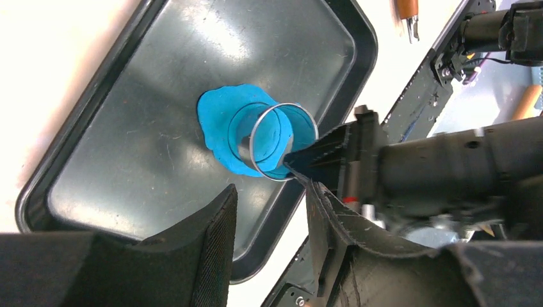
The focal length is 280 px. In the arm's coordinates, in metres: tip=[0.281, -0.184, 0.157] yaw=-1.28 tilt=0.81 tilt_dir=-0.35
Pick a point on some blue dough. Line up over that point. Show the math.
Blue dough: pixel (226, 105)
Going straight down, the gripper lands at: (197, 142)
Gap right in the picture ≈ 0.030 m
Gap up in the picture ≈ 0.035 m
Picture right, in the arm's axes = (cos(yaw), sin(yaw)) = (cos(-1.28), sin(-1.28)) = (0.287, -0.958)
Picture up, in the arm's axes = (-sin(yaw), cos(yaw)) = (0.958, 0.287)
Move = gap right * picture right + gap up * picture up = 0.030 * (0.287, -0.958) + 0.035 * (0.958, 0.287) = (0.042, -0.019) m
New position = tip + move = (0.281, -0.184) + (0.042, -0.019) = (0.323, -0.203) m
Length of the move = sqrt(0.042^2 + (-0.019)^2) = 0.046 m
Lined up before moving (within 0.02 m)? 0.046 >= 0.02, so no
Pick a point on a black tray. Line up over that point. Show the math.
Black tray: pixel (129, 173)
Going straight down, the gripper lands at: (197, 142)
Gap right in the picture ≈ -0.063 m
Gap up in the picture ≈ -0.020 m
Picture right, in the arm's axes = (cos(yaw), sin(yaw)) = (cos(-1.28), sin(-1.28)) = (0.287, -0.958)
Picture up, in the arm's axes = (-sin(yaw), cos(yaw)) = (0.958, 0.287)
Move = gap right * picture right + gap up * picture up = -0.063 * (0.287, -0.958) + (-0.020) * (0.958, 0.287) = (-0.037, 0.055) m
New position = tip + move = (0.281, -0.184) + (-0.037, 0.055) = (0.244, -0.129) m
Length of the move = sqrt((-0.037)^2 + 0.055^2) = 0.066 m
Lined up before moving (within 0.02 m)? 0.066 >= 0.02, so no
